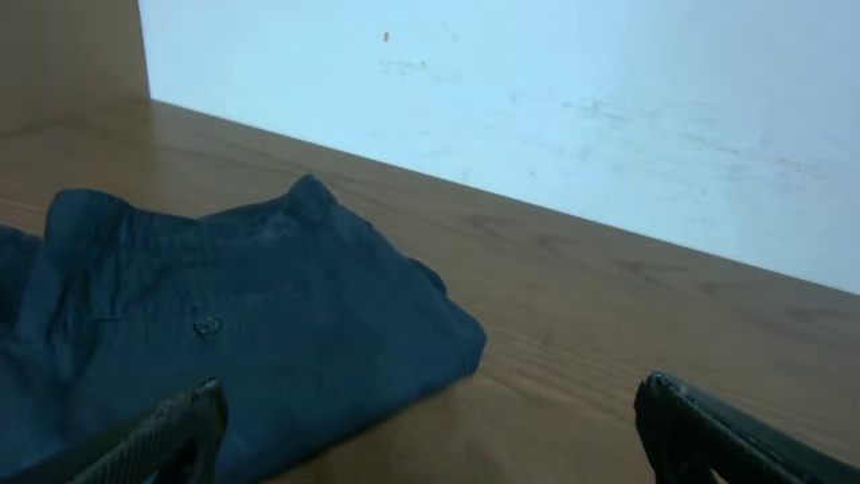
Side of the navy garment at (264, 296) with respect to the end effector: left or right? -> Left.
Along the approach axis only, how far from the fingertips to the navy garment at (264, 296)? Measure in cm. -> 18.8 cm.
